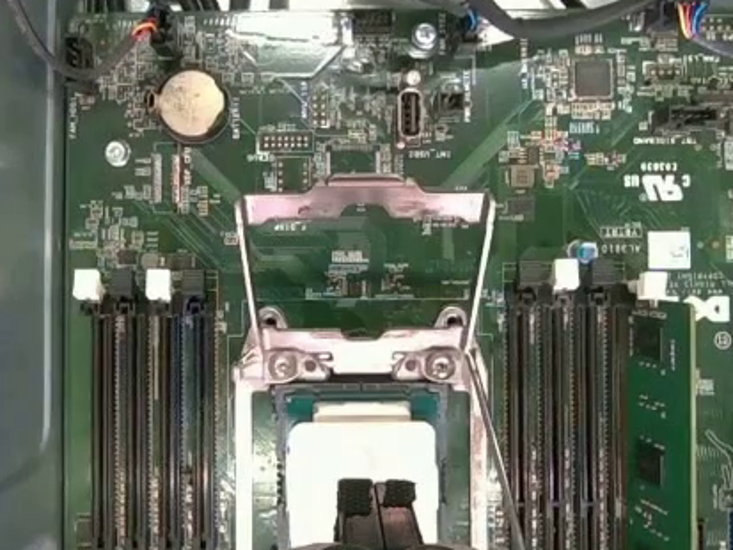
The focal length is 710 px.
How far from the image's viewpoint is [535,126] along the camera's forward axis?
0.707 feet

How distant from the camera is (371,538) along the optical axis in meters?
0.13

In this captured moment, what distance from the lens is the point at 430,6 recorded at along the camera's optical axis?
0.22 meters

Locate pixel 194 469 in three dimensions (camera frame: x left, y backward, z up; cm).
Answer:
(5.2, -21.2, -5.8)

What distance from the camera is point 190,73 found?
8.10 inches

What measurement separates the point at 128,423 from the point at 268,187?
8.2 cm

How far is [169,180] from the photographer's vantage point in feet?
0.69

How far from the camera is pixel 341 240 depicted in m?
0.21

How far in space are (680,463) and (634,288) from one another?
0.05 meters

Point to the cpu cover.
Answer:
(306,208)

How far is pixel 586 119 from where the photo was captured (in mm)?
216

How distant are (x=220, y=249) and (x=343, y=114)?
0.06m

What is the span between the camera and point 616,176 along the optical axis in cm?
21.7

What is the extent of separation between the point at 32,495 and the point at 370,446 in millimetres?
96

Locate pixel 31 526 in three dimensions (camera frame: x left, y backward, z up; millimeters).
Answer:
(94, -195, -70)
